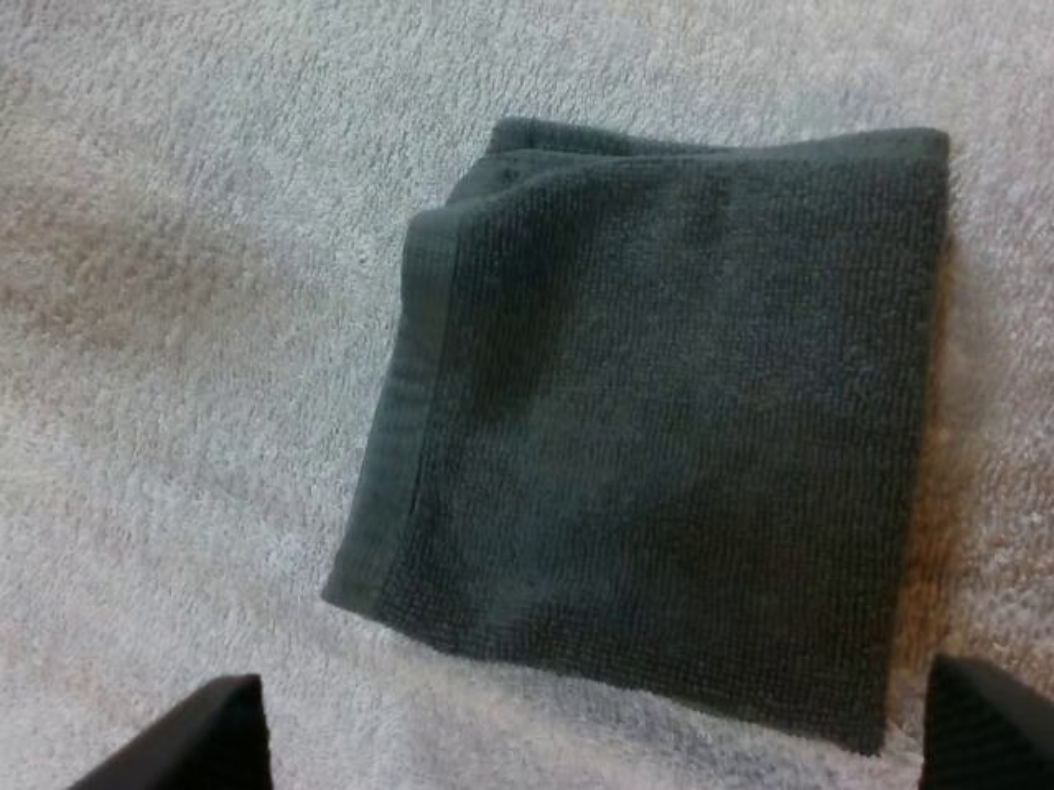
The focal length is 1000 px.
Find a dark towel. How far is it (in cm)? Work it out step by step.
Position in the image: (638, 469)
Edge pixels: (601, 679), (670, 145)
Apparent size = √((670 − 601)² + (679 − 145)²) = 538 px
Real size ≈ 15.6 cm
Depth = focal length × real size ÷ apparent size = 1000 × 15.6 ÷ 538 = 29.0 cm
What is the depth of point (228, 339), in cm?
33.7
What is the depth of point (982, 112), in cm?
27.6
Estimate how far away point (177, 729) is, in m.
0.093
